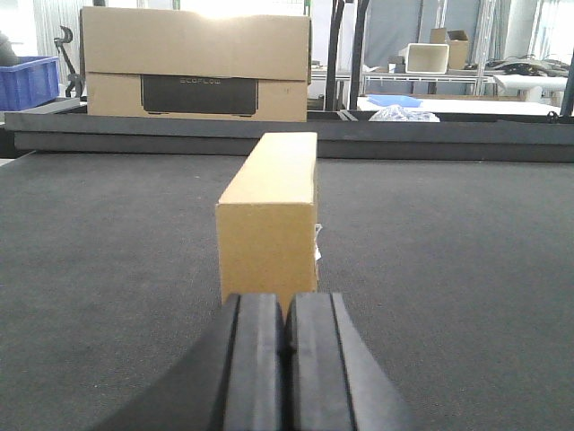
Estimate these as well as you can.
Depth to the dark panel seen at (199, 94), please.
0.972 metres
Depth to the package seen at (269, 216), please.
0.255 metres
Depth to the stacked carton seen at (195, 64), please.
0.952 metres
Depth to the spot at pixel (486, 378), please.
0.344 metres
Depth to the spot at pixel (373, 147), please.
1.002 metres
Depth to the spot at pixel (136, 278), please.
0.466 metres
